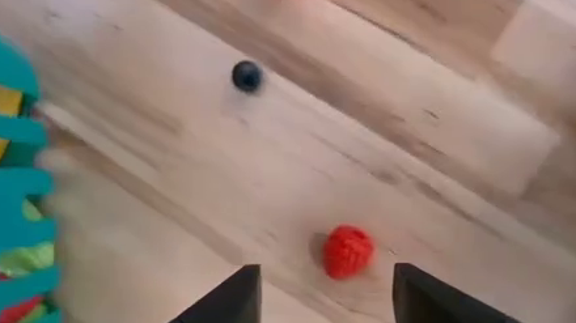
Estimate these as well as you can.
**Suppose I rotate this shot 90° counterclockwise to make it portrait. Will the dark blueberry sit higher or lower in the frame than the red raspberry?**
lower

**Which direction, left or right, should a viewer glance to move from the red raspberry over to the dark blueberry in this picture?**
left

